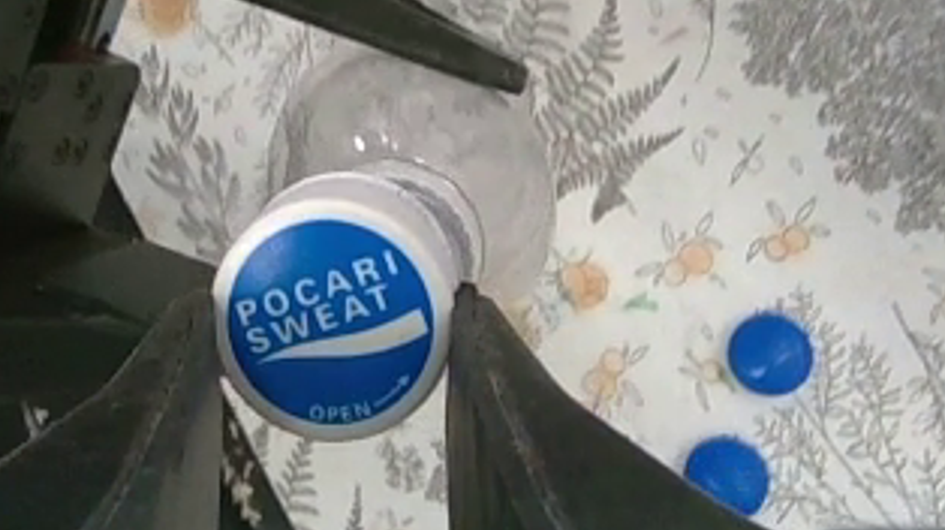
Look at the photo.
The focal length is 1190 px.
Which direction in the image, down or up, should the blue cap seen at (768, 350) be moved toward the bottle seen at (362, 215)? up
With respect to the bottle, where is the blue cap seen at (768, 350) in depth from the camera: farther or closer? farther
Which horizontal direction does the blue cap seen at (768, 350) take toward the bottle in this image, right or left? left
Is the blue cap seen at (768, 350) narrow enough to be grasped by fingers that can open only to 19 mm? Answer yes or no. no
